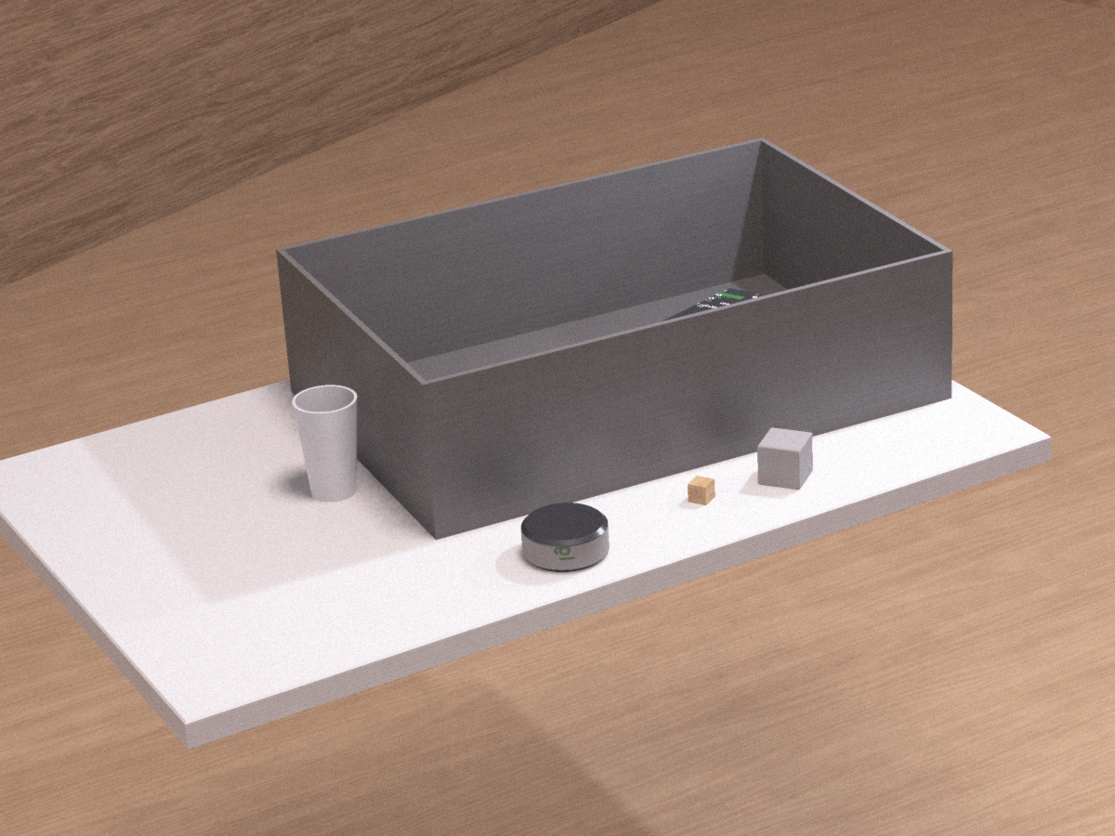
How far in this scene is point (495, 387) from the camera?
2.79m

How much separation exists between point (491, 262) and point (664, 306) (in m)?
0.23

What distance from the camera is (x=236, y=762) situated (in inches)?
157.57

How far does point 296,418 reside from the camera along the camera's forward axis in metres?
2.88

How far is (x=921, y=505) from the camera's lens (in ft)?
14.99

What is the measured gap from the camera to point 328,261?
3.10 metres

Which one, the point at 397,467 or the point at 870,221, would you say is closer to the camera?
the point at 397,467

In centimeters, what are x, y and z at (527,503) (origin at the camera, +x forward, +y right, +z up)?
(285.4, -3.0, -8.6)

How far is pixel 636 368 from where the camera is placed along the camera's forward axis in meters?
2.85

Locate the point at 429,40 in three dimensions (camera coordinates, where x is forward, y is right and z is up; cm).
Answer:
(636.0, -28.4, 84.0)

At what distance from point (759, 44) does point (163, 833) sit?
129.50 inches

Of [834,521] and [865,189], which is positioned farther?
[865,189]

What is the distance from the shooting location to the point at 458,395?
277.0 cm

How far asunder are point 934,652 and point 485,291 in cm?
124.5

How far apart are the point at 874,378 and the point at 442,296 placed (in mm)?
507

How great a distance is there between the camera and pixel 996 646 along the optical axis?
4.17 metres

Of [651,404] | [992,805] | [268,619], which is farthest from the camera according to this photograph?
[992,805]
